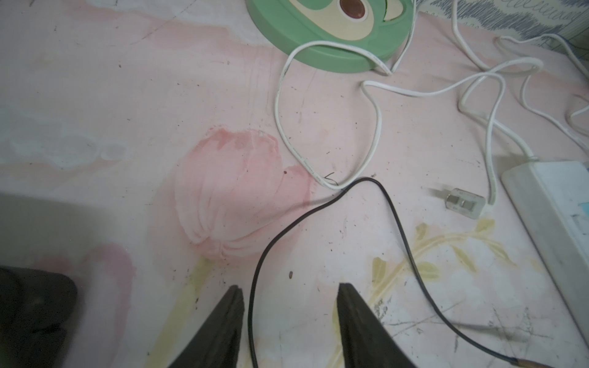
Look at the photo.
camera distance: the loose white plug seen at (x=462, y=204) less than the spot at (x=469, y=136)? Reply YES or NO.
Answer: YES.
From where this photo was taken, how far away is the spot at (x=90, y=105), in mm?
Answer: 178 mm.
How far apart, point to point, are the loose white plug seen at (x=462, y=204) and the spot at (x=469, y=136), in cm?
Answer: 9.3 cm.
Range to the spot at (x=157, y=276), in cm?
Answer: 14.0 cm.
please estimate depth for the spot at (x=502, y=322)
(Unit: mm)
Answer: 167 mm.
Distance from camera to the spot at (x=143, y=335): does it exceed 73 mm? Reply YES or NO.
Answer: YES.
